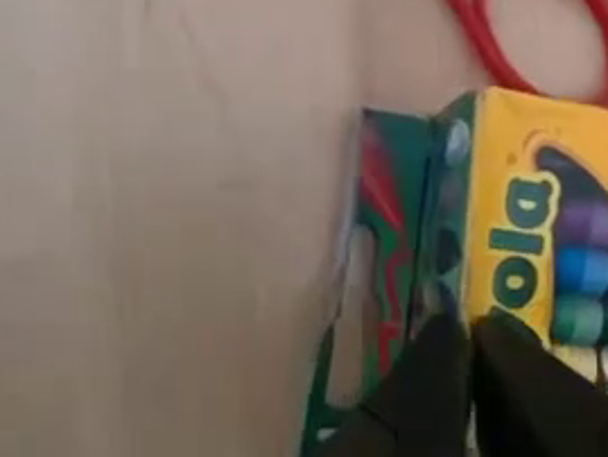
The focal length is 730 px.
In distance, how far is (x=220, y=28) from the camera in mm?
122

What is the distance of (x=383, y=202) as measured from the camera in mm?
122

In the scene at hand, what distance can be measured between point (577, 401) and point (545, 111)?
49 millimetres

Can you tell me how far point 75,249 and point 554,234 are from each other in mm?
73

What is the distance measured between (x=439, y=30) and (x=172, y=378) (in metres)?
0.07

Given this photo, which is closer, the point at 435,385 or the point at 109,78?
the point at 435,385

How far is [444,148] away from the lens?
11.4 centimetres

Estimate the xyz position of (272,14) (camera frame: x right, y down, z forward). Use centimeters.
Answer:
(-0.5, -3.5, 12.3)

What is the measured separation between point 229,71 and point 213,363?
47mm

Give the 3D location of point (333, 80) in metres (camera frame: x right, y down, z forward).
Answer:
(0.005, -0.025, 0.124)

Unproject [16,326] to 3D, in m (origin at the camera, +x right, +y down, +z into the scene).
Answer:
(-0.043, 0.015, 0.117)

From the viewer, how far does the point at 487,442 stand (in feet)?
0.30

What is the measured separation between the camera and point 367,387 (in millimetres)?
124

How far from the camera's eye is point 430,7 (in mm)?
127

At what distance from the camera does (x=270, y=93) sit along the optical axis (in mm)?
123

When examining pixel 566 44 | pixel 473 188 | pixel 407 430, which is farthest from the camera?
pixel 566 44

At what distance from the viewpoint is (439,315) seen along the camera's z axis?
0.347 ft

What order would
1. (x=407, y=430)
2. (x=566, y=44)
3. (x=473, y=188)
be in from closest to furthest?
1. (x=407, y=430)
2. (x=473, y=188)
3. (x=566, y=44)

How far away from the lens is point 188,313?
121 mm

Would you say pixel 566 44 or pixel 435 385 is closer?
pixel 435 385

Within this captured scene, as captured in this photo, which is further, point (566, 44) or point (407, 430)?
point (566, 44)

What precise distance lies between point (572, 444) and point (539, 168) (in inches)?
2.01
